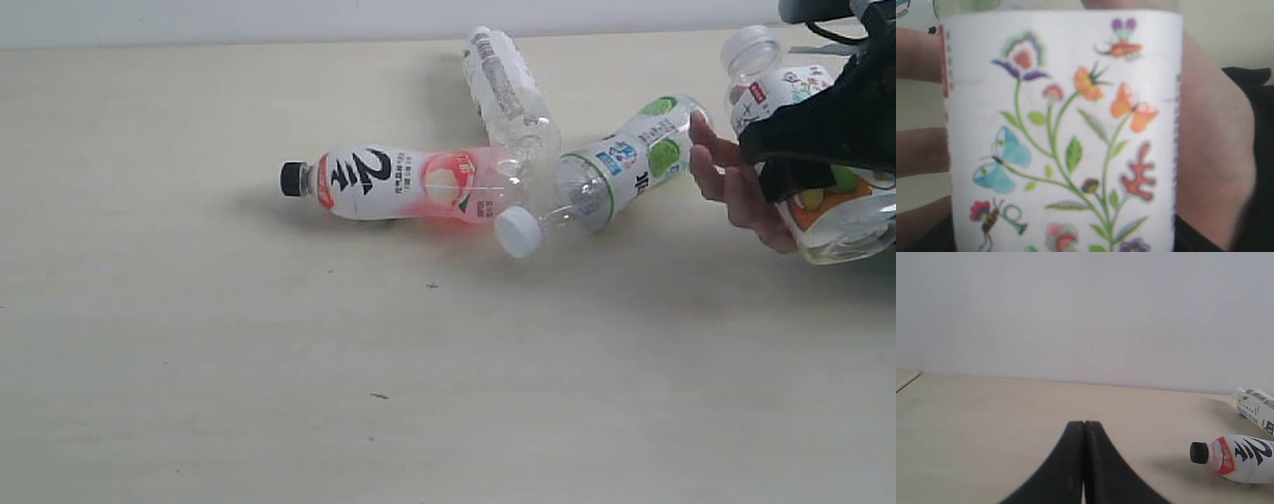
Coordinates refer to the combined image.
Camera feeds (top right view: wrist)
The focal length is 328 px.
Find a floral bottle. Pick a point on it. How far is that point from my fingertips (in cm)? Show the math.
Where the fingertips would meet: at (1066, 225), depth ≈ 12.0 cm
Floral bottle: at (1063, 153), depth ≈ 6.9 cm
Ahead = object depth − fingertip depth = 6.9 − 12.0 = -5.1 cm
Right of the fingertips ≈ -0.1 cm
Down from the fingertips ≈ -3.0 cm
Total distance = √(ahead² + right² + down²) = √((-5.1)² + (-0.1)² + (-3.0)²) = 5.9 cm
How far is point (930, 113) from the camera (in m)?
0.23
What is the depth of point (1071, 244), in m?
0.07
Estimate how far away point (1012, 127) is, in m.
0.07
